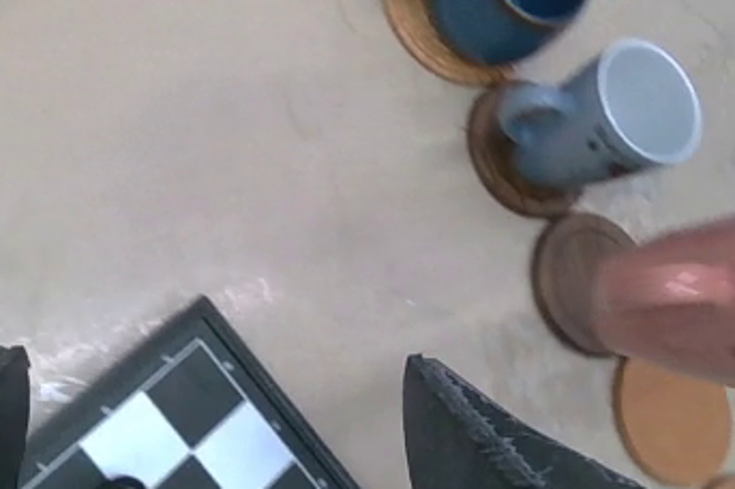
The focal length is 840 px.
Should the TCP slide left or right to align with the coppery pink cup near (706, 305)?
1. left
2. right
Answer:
2. right
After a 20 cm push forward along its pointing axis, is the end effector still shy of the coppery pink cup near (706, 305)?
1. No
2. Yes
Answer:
1. No
